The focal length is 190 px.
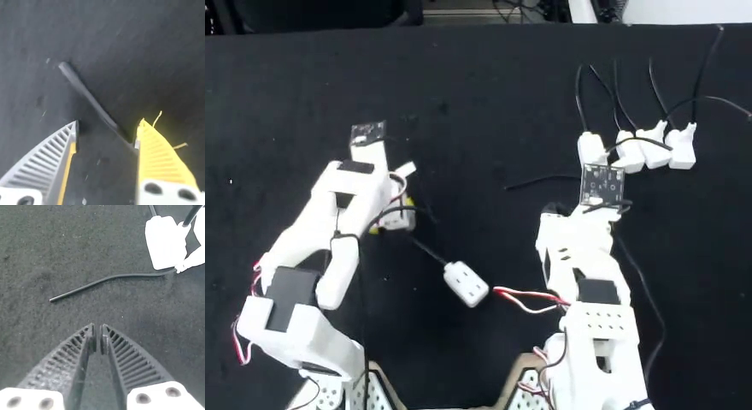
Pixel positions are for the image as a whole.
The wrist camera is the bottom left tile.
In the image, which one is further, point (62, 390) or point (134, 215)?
point (134, 215)

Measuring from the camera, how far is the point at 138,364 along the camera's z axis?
0.094 metres

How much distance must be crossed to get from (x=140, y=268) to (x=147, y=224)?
0.150 feet

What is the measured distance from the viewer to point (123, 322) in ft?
0.576

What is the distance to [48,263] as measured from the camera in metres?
0.209

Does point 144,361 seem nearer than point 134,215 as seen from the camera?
Yes

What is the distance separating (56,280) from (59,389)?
0.451ft

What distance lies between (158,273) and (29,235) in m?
0.153

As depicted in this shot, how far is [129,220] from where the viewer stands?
0.218m

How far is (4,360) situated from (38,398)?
12.1 centimetres

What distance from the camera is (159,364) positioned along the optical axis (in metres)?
0.092

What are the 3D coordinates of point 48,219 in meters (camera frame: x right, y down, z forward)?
(-0.063, -0.104, 0.232)

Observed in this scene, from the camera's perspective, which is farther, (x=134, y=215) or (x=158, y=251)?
(x=134, y=215)

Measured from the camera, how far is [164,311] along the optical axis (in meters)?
0.175

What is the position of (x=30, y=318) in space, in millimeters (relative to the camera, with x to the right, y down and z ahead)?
(-68, 10, 189)

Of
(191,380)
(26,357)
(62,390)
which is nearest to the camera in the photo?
(62,390)

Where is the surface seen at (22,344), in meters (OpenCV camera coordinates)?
(-0.072, 0.034, 0.181)

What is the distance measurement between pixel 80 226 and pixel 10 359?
15.6 cm

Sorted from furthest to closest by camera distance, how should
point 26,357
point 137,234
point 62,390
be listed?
point 137,234 → point 26,357 → point 62,390

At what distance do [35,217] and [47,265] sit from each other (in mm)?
72

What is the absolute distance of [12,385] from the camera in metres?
0.169

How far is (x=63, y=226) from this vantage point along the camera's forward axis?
0.741ft

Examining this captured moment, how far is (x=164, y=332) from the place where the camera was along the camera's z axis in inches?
6.61
